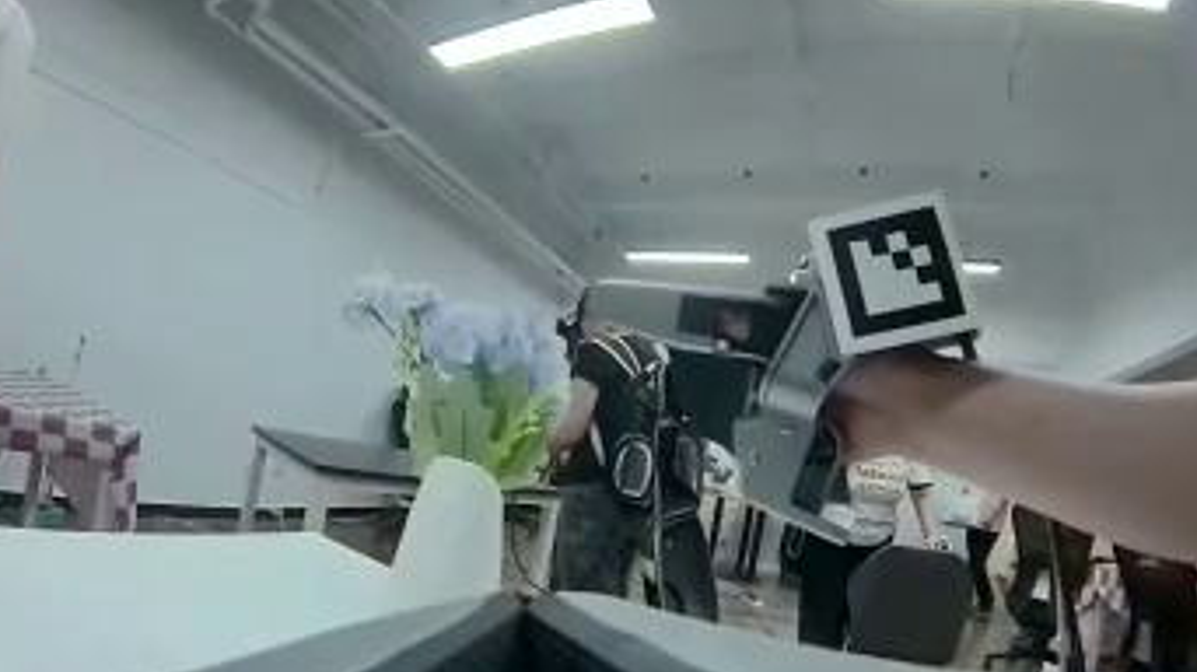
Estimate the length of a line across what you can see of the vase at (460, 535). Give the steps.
Physical size: about 6.2 cm
Endpoints: (404, 535), (502, 535)
Size in the image = 502 - 404 = 98 px
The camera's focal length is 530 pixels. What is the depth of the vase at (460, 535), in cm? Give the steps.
Distance from the camera = focal length * physical size / size in the image = 530 * 6.2 / 98 = 33.5 cm
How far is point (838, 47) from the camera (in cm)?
279.9
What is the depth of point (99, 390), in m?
2.393
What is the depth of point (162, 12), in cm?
230.1
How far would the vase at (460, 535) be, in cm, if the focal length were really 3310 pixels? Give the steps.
Distance from the camera = focal length * physical size / size in the image = 3310 * 6.2 / 98 = 209.4 cm
